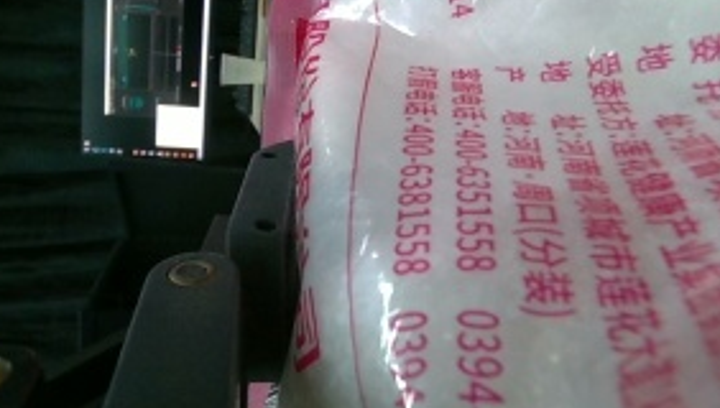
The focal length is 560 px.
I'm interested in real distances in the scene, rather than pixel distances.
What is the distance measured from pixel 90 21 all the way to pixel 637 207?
6.976 feet

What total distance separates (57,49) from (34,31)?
0.104 metres

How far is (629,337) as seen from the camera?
0.224 feet

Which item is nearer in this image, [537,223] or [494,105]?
[537,223]

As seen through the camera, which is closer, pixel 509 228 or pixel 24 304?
pixel 509 228

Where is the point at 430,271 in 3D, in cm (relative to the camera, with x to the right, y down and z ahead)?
(0.9, 0.9, 7.5)

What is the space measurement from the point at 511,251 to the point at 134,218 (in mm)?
2267

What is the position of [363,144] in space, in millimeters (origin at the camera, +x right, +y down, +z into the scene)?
(1, -10, 92)

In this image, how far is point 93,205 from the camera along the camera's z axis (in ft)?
7.506

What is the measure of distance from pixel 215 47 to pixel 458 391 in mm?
2039

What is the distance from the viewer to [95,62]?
1.895 m

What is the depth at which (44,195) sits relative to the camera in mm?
2245

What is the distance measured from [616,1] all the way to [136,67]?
2.034 meters

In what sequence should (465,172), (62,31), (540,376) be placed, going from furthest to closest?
(62,31), (465,172), (540,376)

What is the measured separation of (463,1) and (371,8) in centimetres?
2.3

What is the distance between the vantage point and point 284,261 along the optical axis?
8.8 cm

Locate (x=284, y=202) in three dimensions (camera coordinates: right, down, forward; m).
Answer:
(-0.014, 0.000, 0.101)

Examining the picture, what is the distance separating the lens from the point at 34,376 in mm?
61

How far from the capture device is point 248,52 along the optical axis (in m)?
1.752

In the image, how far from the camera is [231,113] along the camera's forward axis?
2.010 meters

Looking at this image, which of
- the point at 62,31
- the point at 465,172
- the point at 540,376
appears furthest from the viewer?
the point at 62,31

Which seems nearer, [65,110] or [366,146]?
[366,146]

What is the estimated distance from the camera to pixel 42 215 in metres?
2.264
